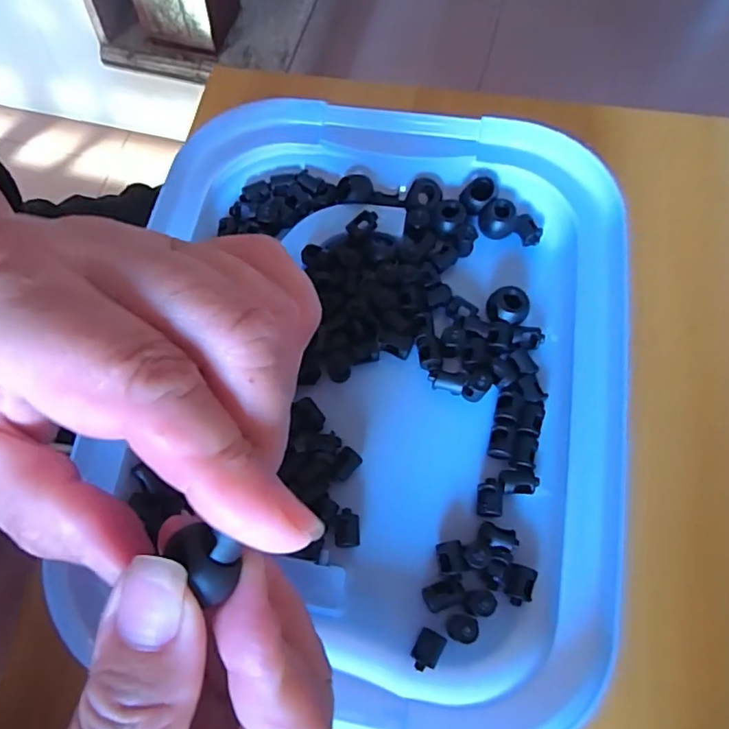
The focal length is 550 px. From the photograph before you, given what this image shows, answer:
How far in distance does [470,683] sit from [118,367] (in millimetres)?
171

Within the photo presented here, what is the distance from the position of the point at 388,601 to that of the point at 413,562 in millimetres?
18

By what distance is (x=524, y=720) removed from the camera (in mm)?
169

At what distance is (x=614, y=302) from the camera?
24.5cm

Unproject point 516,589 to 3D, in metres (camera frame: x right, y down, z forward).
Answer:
(0.057, 0.085, 0.202)

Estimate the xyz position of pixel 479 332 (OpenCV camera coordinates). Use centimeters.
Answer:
(4.9, -1.2, 24.9)

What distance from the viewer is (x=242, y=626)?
0.108m

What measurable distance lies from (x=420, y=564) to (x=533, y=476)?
0.057 metres

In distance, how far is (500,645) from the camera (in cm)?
19.7

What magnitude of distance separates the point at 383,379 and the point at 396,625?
10.3 cm

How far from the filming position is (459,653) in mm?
197

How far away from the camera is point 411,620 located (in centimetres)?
20.1

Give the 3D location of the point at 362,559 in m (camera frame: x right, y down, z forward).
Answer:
(-0.001, 0.078, 0.211)

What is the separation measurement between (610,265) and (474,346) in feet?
0.214

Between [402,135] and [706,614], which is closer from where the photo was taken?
[706,614]

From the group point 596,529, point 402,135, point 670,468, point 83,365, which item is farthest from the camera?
point 402,135

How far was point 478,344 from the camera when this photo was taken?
0.811 feet

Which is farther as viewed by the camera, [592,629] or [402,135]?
[402,135]

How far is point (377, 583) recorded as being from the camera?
20.8 cm

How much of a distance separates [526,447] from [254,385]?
0.496 feet

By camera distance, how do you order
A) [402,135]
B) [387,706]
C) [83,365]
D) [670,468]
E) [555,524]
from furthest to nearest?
[402,135] > [670,468] > [555,524] > [387,706] > [83,365]

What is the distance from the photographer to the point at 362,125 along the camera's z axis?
0.919 feet

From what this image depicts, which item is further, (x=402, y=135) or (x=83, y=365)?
(x=402, y=135)
